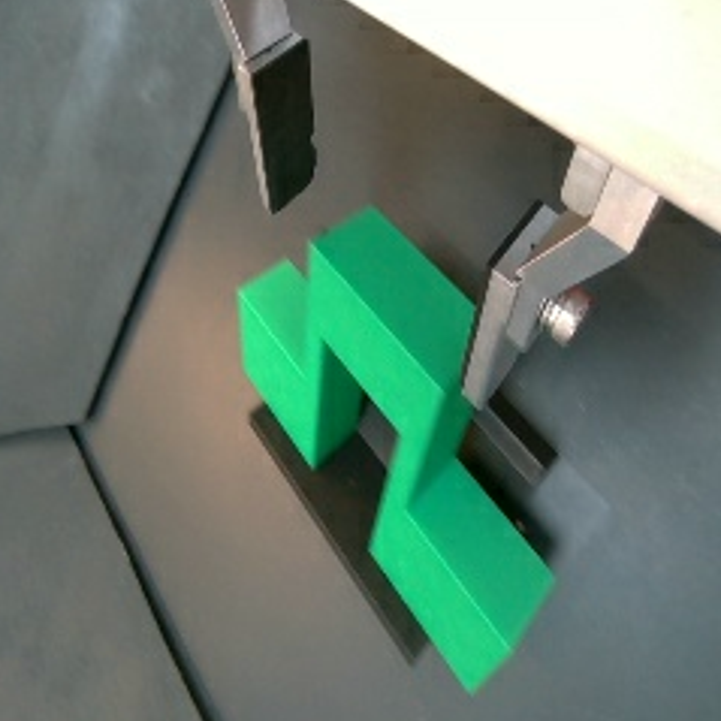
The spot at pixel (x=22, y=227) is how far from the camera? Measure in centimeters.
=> I'd say 31.7 cm.
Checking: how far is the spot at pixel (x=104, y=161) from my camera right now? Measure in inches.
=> 12.3 in or so.
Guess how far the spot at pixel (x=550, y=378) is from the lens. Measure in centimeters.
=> It's 21.0 cm away.
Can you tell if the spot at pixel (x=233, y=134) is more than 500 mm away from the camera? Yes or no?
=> No
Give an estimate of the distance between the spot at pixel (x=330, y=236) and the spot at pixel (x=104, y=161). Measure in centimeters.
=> Approximately 23.1 cm.
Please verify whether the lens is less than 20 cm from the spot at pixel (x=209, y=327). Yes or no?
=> No
